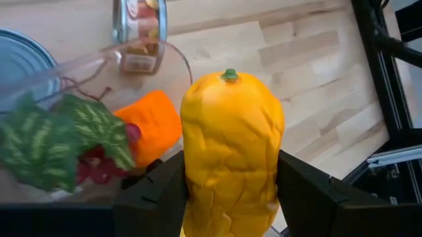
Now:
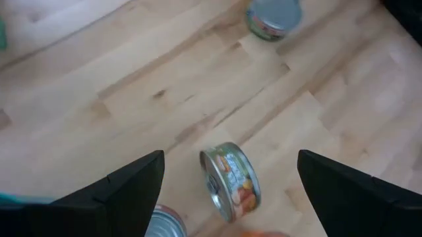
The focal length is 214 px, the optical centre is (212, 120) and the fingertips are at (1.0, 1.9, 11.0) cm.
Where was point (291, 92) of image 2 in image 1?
[241, 13]
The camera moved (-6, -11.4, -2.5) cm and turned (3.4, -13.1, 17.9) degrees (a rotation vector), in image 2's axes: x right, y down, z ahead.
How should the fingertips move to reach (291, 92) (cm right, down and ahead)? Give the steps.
Same point in image 1: (241, 13)
Lens distortion: small
With the camera's turn undone = (241, 13) rotated by (-3.4, 13.1, -17.9) degrees = (257, 13)
Shift in y = 13 - 92 = -79 px
Pixels from centre = 13 - 120 = -107 px
Depth = (focal length * move down - pixels from centre * move ahead) / shift = (214 * (-11.4) - (-107) * (-2.5)) / (-79) = (-2439.6 - 267.5) / (-79) = -2707.1 / (-79) = 34.3 cm
Right of the camera = (x - centre x) * depth / focal length = (291 - 212) * 34.3 / 214 = 12.7 cm
Down from the camera = (y - centre y) * depth / focal length = (92 - 120) * 34.3 / 214 = -4.5 cm
From the fingertips = (right, down, depth) - fingertips = (12.7, -4.5, 34.3) - (1.0, 1.9, 11.0) = (11.7, -6.4, 23.3) cm
Would the fingertips close on that exact spot? no
